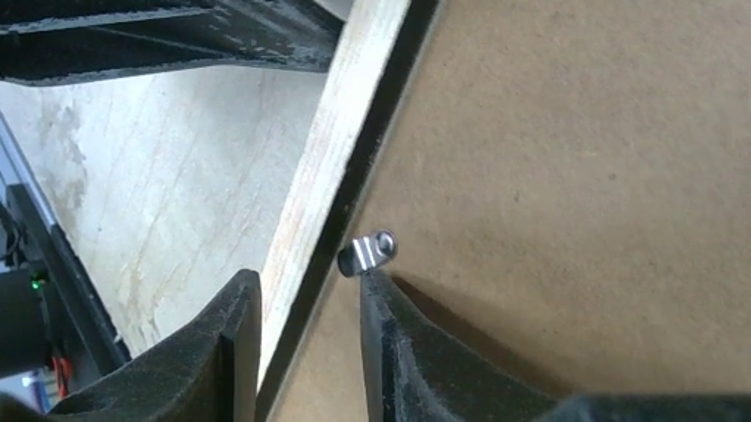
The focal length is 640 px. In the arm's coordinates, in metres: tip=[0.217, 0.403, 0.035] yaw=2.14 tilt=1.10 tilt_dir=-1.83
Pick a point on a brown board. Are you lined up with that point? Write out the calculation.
Brown board: pixel (650, 186)
Spot straight below the gripper: (352, 274)
Error right in the picture ≈ 0.069 m
Error up in the picture ≈ 0.030 m
Picture right, in the arm's axes = (cos(yaw), sin(yaw)) = (cos(2.14), sin(2.14)) = (-0.539, 0.842)
Picture up, in the arm's axes = (-sin(yaw), cos(yaw)) = (-0.842, -0.539)
Move = error right × picture right + error up × picture up = 0.069 × (-0.539, 0.842) + 0.030 × (-0.842, -0.539) = (-0.062, 0.042) m
New position = tip + move = (0.217, 0.403) + (-0.062, 0.042) = (0.155, 0.445) m
Length of the move = √((-0.062)² + 0.042²) = 0.075 m
Lined up (within 0.02 m)? 0.075 ≥ 0.02, so no
